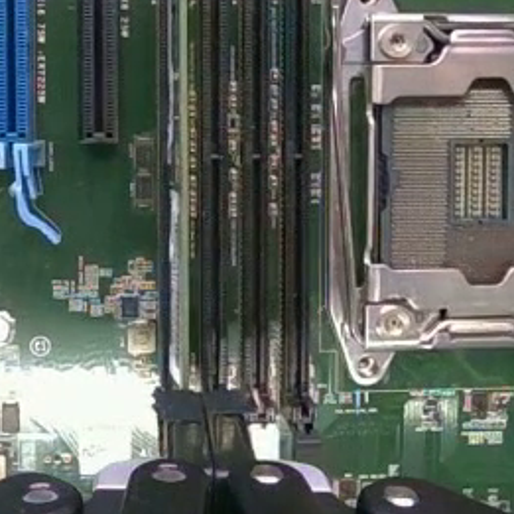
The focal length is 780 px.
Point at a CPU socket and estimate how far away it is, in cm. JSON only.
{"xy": [483, 211], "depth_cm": 19.5}
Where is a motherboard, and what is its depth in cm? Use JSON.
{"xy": [42, 64], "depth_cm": 19.2}
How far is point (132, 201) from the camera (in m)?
0.19
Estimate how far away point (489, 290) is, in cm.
19.3
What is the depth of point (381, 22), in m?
0.19
